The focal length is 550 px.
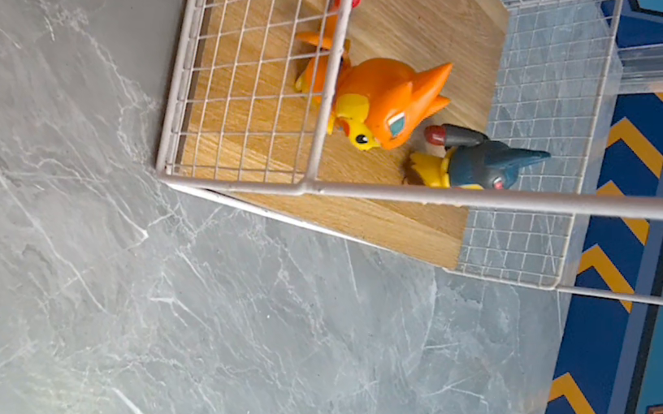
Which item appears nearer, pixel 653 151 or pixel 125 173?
pixel 125 173

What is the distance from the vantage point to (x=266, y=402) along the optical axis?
1.024 feet

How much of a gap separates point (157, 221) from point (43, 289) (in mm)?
60

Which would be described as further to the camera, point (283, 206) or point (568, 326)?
point (568, 326)

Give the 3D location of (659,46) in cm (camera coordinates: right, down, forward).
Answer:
(39.2, -18.4, 85.6)

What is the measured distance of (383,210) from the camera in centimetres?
36.7

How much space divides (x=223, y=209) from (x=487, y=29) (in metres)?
0.274

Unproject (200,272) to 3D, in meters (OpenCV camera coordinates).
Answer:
(-0.065, 0.030, 0.261)

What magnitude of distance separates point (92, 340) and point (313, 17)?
18.4 cm

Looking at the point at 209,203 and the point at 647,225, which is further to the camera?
the point at 647,225

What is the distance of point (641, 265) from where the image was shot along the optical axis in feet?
2.718

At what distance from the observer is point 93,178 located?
207 mm

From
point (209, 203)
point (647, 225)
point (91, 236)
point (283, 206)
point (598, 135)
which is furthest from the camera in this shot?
point (647, 225)

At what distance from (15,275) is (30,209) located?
24 mm

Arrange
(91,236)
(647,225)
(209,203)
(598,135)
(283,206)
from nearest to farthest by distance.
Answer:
(91,236) → (209,203) → (283,206) → (598,135) → (647,225)

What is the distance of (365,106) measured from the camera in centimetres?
25.8

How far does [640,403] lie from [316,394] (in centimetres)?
58.2

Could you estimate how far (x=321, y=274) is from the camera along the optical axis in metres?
0.344

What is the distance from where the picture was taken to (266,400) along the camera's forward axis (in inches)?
12.28

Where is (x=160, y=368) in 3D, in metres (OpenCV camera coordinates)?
(-0.081, 0.072, 0.245)

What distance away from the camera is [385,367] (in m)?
0.423

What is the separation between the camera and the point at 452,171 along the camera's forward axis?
359mm

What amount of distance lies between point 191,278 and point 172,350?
3.4cm
